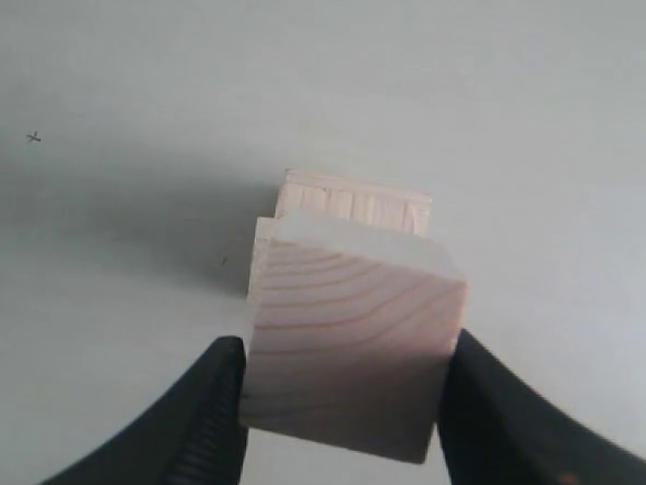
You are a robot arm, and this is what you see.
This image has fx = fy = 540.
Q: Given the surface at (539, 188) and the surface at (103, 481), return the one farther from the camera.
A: The surface at (539, 188)
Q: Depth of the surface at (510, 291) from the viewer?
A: Approx. 0.366 m
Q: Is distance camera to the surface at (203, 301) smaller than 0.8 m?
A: Yes
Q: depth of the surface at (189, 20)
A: Approx. 0.362 m
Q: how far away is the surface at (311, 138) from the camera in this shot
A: Approx. 0.363 m
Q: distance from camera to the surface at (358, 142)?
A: Approx. 0.364 m
